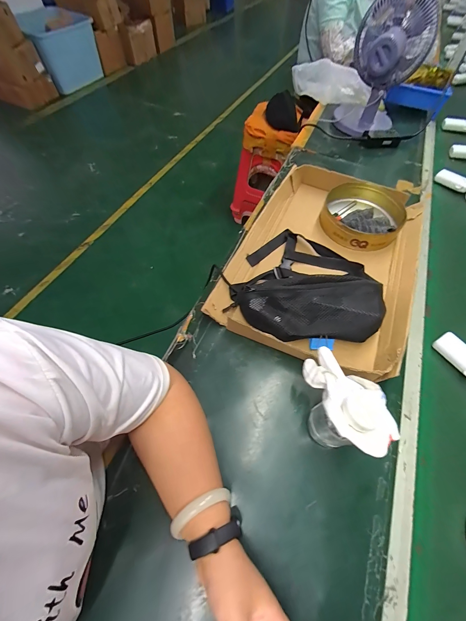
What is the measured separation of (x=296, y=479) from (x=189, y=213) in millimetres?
1686

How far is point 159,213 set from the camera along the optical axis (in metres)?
1.63

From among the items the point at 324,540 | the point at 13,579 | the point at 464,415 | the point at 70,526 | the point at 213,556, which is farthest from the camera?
the point at 464,415

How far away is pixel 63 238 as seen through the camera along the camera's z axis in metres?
1.54

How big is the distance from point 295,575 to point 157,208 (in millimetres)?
1768

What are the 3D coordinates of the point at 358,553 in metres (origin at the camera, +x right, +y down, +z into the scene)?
(0.164, 0.314, 0.301)

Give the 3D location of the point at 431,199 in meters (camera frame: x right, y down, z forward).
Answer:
(0.565, -0.313, 0.679)

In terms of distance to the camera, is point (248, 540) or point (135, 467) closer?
point (248, 540)

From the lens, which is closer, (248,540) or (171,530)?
(171,530)

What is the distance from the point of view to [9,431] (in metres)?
0.17

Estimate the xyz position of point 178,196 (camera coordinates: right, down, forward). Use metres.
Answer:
(-0.363, -0.779, 1.765)

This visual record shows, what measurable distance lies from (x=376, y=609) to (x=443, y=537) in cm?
13.6

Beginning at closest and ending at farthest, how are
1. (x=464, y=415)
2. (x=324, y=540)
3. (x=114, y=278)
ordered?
(x=324, y=540)
(x=464, y=415)
(x=114, y=278)

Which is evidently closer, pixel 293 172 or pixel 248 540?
pixel 248 540

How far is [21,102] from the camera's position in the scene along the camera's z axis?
6.048 feet

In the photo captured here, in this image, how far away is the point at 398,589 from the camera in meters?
0.29

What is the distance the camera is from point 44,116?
1.84 metres

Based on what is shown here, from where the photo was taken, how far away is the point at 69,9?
70.12 inches

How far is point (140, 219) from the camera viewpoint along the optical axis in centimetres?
157.7

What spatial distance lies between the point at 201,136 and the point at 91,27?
1.00 m

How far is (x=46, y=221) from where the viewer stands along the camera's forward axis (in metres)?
1.55

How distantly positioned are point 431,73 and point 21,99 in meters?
2.42

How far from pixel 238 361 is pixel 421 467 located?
1.082 feet
